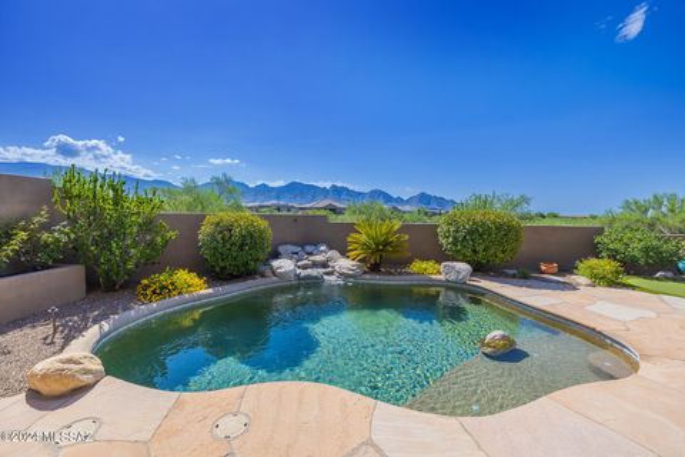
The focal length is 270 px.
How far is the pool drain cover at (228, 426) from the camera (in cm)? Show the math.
Edges: (213, 434), (249, 417)
Physical span ≈ 30.5 cm
Span in the image = sqrt((249 - 213)^2 + (434 - 417)^2) = 40 px
Distance from the camera = focal length * physical span / span in the image = 270 * 30.5 / 40 = 205.9 cm
